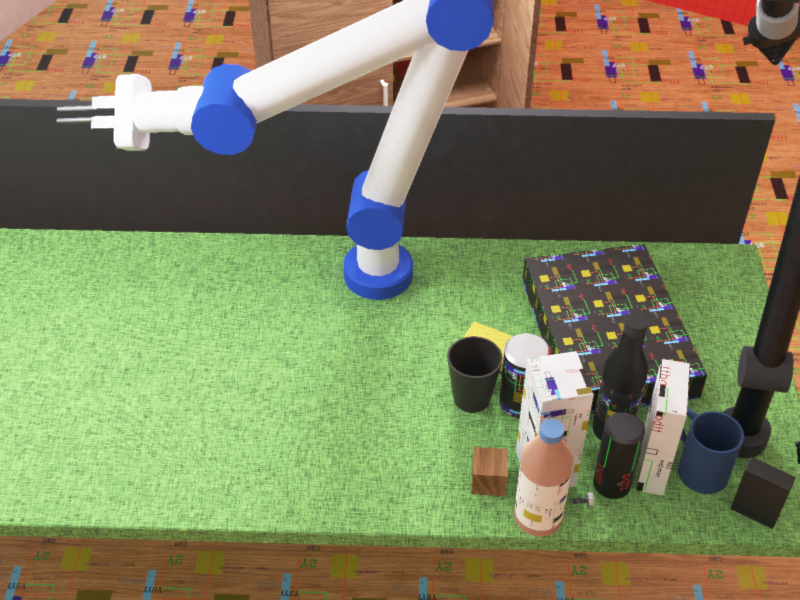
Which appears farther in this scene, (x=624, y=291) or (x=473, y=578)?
(x=473, y=578)

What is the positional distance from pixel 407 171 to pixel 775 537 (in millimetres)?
729

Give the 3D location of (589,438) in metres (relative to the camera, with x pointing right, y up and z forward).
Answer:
(0.276, -0.202, 1.626)

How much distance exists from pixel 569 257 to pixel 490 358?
10.59 inches

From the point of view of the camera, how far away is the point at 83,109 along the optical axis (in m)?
1.643

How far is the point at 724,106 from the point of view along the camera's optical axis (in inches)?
137.10

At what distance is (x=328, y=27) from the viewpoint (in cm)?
258.2

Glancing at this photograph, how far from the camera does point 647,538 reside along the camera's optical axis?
4.949ft

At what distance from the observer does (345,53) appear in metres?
1.491

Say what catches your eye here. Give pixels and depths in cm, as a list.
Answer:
- can (618, 455): 147.7 cm
- block (489, 471): 152.8 cm

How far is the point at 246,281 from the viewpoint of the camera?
1.853 metres

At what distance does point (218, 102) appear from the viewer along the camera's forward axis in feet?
4.948

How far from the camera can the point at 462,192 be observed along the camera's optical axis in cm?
199.4

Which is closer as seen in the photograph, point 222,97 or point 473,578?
point 222,97

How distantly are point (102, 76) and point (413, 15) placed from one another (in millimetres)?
2370

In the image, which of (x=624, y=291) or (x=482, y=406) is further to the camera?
(x=624, y=291)

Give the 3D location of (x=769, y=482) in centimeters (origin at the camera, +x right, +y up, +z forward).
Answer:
(48.5, -23.9, 146.4)

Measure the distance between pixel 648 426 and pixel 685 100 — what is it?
2.202m
